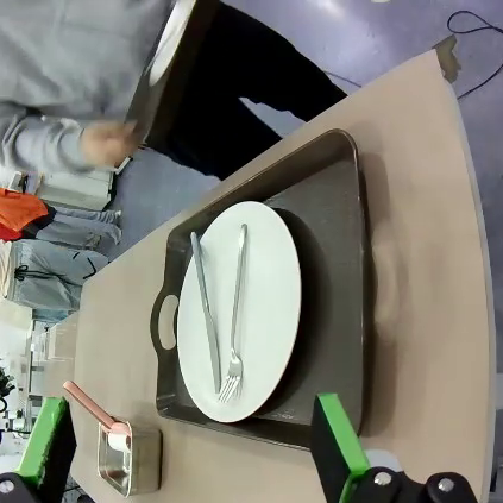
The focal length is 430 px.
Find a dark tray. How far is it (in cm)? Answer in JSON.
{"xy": [320, 202], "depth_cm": 42.6}
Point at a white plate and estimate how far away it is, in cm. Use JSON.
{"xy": [269, 302], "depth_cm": 45.1}
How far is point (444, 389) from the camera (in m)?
0.275
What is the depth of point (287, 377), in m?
0.432
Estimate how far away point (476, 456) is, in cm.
23.9
